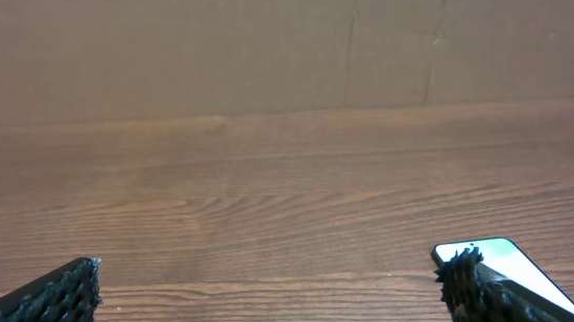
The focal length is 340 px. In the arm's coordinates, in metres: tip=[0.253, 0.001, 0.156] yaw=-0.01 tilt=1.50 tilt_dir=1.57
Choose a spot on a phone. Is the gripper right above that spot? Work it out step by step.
Phone: at (505, 258)
Spot straight below the gripper: below the picture
Gap right in the picture ~ 0.209 m
Gap up in the picture ~ 0.146 m
Picture right, in the arm's axes = (cos(yaw), sin(yaw)) = (cos(-0.01), sin(-0.01)) = (1.000, -0.010)
Picture up, in the arm's axes = (-sin(yaw), cos(yaw)) = (0.010, 1.000)
Move = gap right * picture right + gap up * picture up = 0.209 * (1.000, -0.010) + 0.146 * (0.010, 1.000) = (0.210, 0.144) m
New position = tip + move = (0.253, 0.001) + (0.210, 0.144) = (0.463, 0.145) m
Distance to move = sqrt(0.210**2 + 0.144**2) = 0.255 m
Lined up (within 0.02 m)? 0.255 >= 0.02, so no
